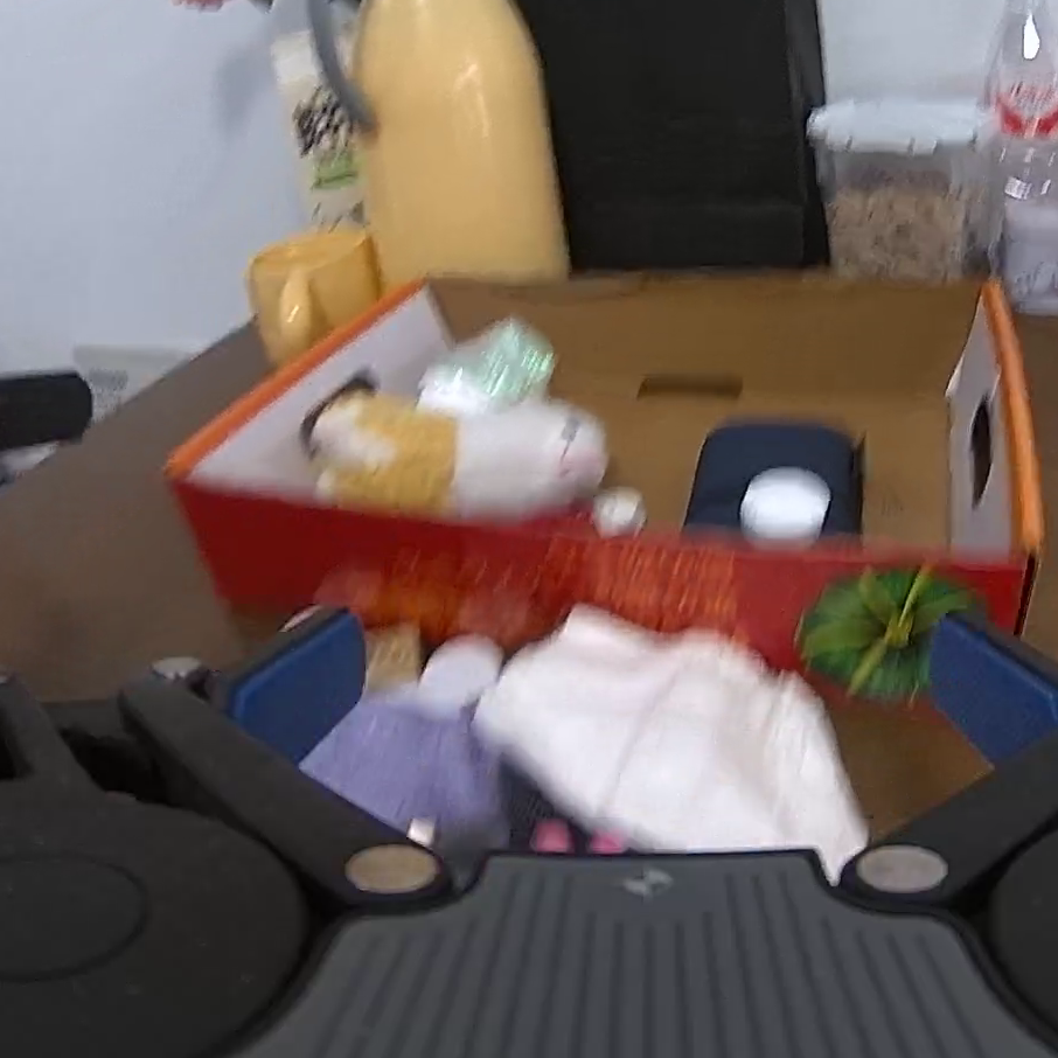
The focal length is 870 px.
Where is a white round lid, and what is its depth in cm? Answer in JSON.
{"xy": [785, 501], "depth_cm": 30.0}
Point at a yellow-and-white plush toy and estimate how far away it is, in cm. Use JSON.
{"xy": [450, 453], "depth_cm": 33.7}
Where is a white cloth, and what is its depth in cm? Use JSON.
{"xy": [683, 735], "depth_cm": 23.1}
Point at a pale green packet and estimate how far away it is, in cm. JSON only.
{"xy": [491, 368], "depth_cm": 42.2}
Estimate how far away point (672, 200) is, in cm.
64.1
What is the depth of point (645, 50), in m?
0.60
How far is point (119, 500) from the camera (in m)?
0.45
